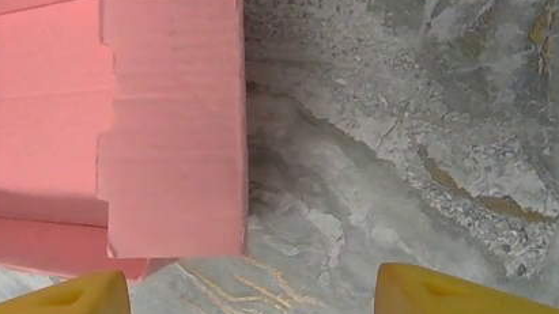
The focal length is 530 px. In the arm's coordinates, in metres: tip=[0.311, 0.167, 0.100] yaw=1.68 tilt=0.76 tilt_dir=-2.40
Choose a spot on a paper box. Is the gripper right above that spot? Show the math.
Paper box: pixel (61, 121)
Going straight down, the gripper lands at: (383, 236)
Gap right in the picture ≈ -0.140 m
Gap up in the picture ≈ 0.046 m
Picture right, in the arm's axes = (cos(yaw), sin(yaw)) = (cos(1.68), sin(1.68)) = (-0.109, 0.994)
Picture up, in the arm's axes = (-sin(yaw), cos(yaw)) = (-0.994, -0.109)
Move = gap right * picture right + gap up * picture up = -0.140 * (-0.109, 0.994) + 0.046 * (-0.994, -0.109) = (-0.030, -0.144) m
Goal = tip + move = (0.311, 0.167) + (-0.030, -0.144) = (0.281, 0.023) m
Length of the move = sqrt((-0.030)^2 + (-0.144)^2) = 0.147 m
Lined up (within 0.02 m)? 0.147 >= 0.02, so no
